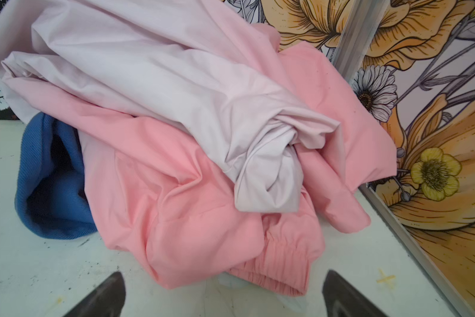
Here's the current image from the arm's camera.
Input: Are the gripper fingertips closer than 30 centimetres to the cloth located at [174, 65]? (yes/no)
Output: yes
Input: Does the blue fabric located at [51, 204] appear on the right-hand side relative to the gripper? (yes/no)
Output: no
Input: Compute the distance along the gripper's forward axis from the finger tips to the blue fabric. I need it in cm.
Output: Looks like 10.5 centimetres.
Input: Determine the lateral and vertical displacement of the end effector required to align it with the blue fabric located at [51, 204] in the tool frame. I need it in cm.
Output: It's 17.2 centimetres left and 3.5 centimetres down in the gripper's frame.
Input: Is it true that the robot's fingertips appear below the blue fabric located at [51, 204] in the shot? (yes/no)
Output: Yes.
